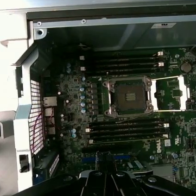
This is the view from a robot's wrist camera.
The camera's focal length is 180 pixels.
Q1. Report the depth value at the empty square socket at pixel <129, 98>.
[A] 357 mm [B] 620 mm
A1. A

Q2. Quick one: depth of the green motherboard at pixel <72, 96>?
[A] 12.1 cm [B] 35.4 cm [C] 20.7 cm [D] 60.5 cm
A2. B

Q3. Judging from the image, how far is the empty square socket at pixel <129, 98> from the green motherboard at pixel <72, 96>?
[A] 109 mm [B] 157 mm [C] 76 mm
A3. A

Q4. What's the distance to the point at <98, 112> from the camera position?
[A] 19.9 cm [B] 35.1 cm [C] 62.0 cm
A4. B

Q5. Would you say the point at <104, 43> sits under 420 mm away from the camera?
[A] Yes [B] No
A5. A

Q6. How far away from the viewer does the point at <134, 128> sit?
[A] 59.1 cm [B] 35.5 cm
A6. B

